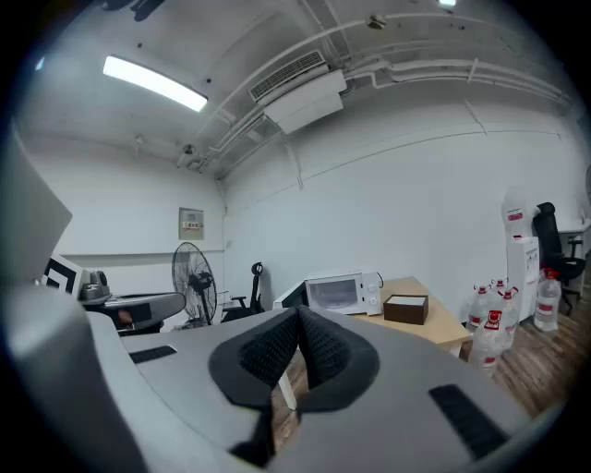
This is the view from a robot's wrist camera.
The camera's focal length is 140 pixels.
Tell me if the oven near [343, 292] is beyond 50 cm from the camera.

yes

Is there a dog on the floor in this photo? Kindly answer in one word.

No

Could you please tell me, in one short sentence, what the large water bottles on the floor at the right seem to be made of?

They seem to be made of clear plastic.

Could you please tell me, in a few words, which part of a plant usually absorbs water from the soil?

The roots

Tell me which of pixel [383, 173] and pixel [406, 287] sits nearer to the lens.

pixel [406, 287]

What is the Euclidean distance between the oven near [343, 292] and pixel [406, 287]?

57 cm

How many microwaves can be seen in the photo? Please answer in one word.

One

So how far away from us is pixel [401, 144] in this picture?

133 cm

